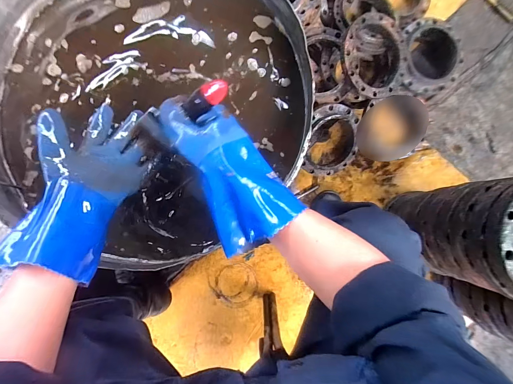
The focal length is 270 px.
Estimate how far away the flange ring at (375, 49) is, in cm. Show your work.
Opposite edges: (373, 11), (372, 99)
Actual size ≈ 22.6 cm
Size in pixels = sqrt((373 - 372)^2 + (99 - 11)^2) = 88 px
Distance from the camera = focal length * actual size / size in pixels = 270 * 22.6 / 88 = 69.3 cm
